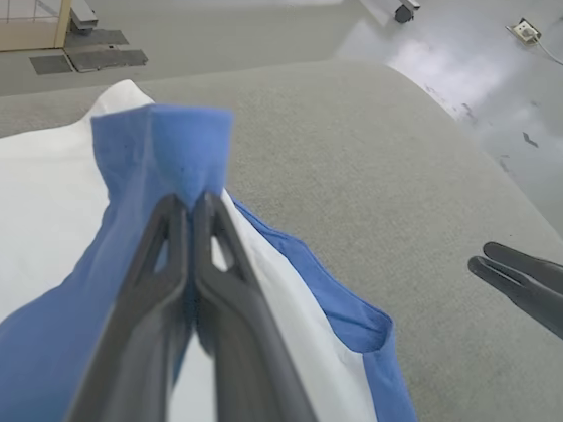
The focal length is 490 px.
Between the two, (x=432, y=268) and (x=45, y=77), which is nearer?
(x=432, y=268)

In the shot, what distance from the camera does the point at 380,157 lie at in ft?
1.768

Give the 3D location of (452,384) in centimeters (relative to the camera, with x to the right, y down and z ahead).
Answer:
(12.5, 12.9, 41.3)

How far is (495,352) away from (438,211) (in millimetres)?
139

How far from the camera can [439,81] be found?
1515 millimetres

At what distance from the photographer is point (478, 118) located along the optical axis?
1.482 meters

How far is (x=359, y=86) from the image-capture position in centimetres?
62.1

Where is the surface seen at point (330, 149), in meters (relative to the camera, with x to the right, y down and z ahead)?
(0.046, -0.062, 0.506)

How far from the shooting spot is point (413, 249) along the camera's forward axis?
0.474 metres

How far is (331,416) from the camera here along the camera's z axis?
1.064ft

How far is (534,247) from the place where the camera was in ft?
1.926

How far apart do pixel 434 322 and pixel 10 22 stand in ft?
2.558

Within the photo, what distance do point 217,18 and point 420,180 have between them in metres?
0.830

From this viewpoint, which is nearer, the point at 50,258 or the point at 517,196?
the point at 50,258

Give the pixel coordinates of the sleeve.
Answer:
(162,141)

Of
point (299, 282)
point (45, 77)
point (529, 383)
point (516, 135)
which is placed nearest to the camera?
point (299, 282)

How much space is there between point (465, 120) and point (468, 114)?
1.78 inches

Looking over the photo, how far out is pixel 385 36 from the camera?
153.6 centimetres
